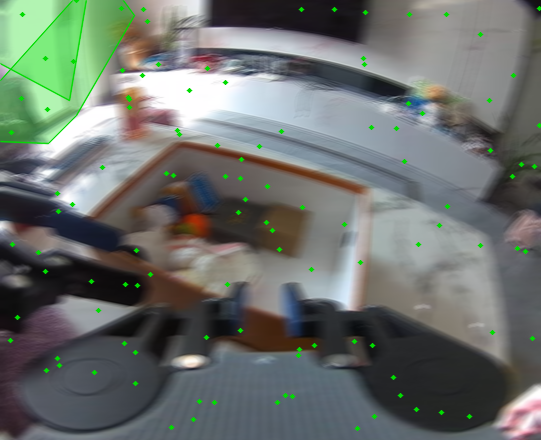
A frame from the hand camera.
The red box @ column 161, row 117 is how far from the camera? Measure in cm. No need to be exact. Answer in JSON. {"answer_cm": 97}
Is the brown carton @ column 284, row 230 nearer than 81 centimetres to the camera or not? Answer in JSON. {"answer": true}
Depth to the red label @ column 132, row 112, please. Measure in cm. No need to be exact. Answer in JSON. {"answer_cm": 56}
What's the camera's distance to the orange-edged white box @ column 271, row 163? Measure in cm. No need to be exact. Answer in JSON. {"answer_cm": 35}
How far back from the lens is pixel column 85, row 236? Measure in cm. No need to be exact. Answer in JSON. {"answer_cm": 13}
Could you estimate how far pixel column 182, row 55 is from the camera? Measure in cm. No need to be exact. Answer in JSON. {"answer_cm": 180}
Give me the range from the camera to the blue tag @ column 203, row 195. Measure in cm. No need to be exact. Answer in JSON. {"answer_cm": 39}
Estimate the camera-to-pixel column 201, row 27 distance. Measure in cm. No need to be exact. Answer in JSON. {"answer_cm": 162}
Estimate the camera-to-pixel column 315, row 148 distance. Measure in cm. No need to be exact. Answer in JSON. {"answer_cm": 152}
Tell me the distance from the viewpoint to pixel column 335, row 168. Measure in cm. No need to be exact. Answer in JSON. {"answer_cm": 138}
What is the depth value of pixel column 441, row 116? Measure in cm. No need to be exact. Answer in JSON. {"answer_cm": 128}
